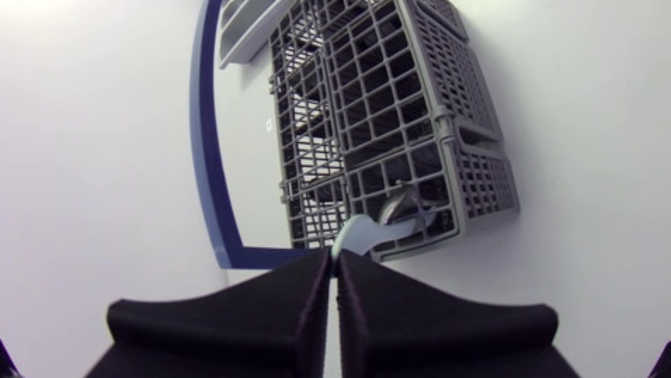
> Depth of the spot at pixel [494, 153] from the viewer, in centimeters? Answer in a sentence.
The camera is separated from the spot at pixel [494, 153] by 20.6 cm.
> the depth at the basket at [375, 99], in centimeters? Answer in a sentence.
From the lens, the basket at [375, 99] is about 19.3 cm away.
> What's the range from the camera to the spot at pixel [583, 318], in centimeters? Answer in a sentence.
Along the camera's viewing axis, the spot at pixel [583, 318] is 17.8 cm out.
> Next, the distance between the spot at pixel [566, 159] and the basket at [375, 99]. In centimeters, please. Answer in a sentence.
The distance separating the spot at pixel [566, 159] and the basket at [375, 99] is roughly 15.5 cm.
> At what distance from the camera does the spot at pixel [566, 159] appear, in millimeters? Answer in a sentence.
The spot at pixel [566, 159] has a depth from the camera of 196 mm.
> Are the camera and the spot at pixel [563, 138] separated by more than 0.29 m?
no
